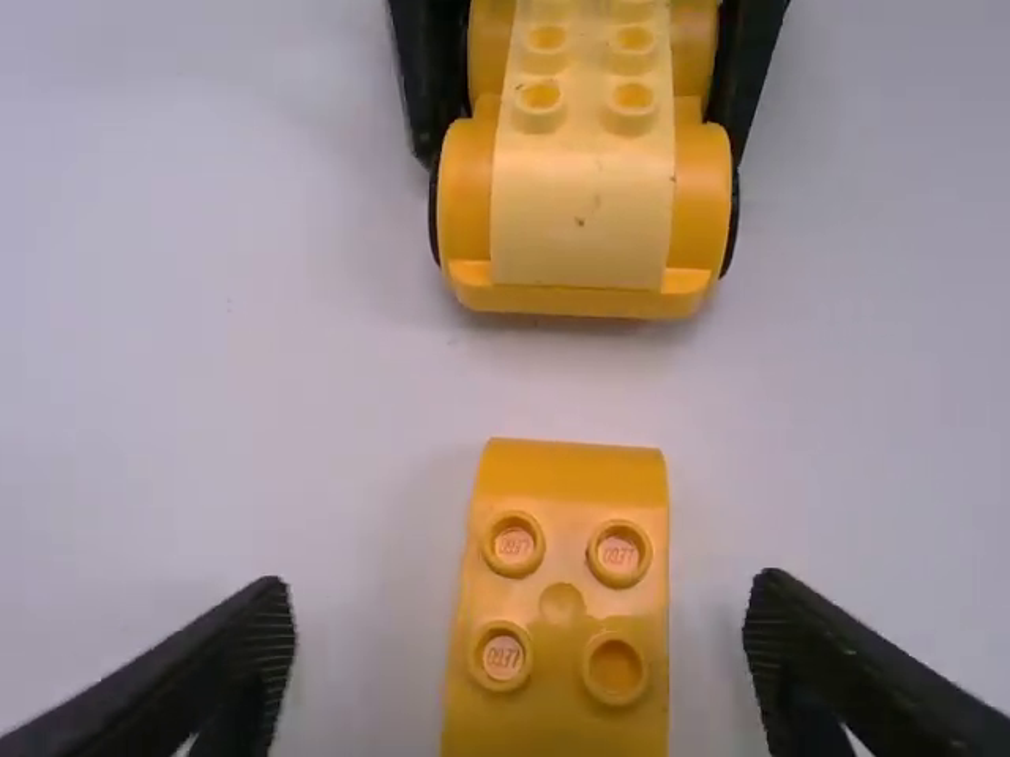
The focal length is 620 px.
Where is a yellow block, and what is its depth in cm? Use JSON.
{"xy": [559, 661], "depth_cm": 8.4}
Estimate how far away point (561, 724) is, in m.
0.082
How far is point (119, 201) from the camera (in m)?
0.159
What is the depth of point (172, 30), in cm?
18.9
